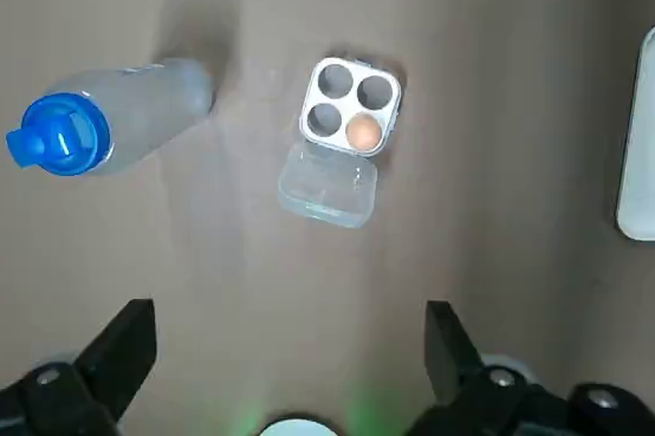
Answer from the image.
- How about the bottle near 98,119, does it exceed 4 centimetres across? Yes or no?
- yes
- How about the egg carton near 345,88, does it exceed 18 centimetres across? Yes or no?
- no
- How about the brown egg near 364,131, does it exceed 5.7 centimetres across? Yes or no?
- no
- Which is at a greater distance from the camera, the bottle near 98,119 or the egg carton near 345,88?
- the egg carton
- What's the z-distance of the egg box near 328,179 from the camera? Don't use digits.
- fifty-two centimetres
